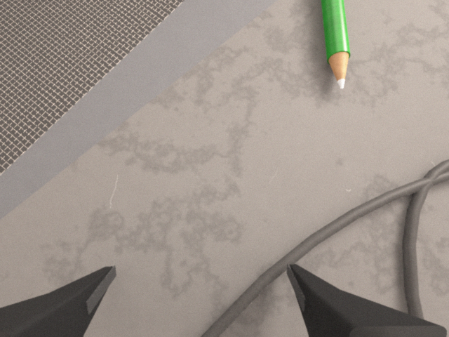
<question>How much should the end effector move right or left, up or down, and forward or back to get to the point at (17, 201) in m?</question>
<answer>0.094m to the left / 0.028m up / 0.015m forward</answer>
<question>Relative to my gripper, is the point at (153, 192) on the left or the right?</question>
<answer>left</answer>
<question>To center the point at (193, 85) on the gripper's axis, what sideways and vertical motion is required in m?</question>
<answer>0.007m to the left / 0.090m up</answer>
<question>My camera shows the point at (153, 192); should I move up or down in this frame to point straight at it?</question>
<answer>up</answer>
